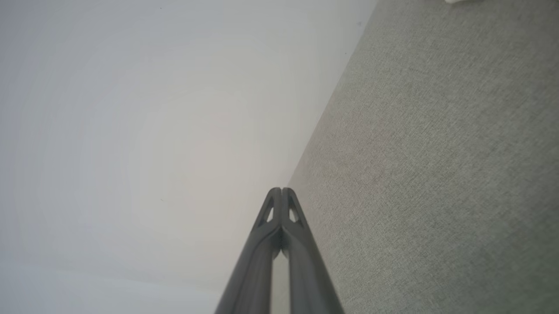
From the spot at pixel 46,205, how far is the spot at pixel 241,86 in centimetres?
about 61.0 cm
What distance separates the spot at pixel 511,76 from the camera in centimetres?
about 11.4 cm
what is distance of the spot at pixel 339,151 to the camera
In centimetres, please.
about 27.3 cm
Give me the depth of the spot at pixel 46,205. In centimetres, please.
about 54.9 cm
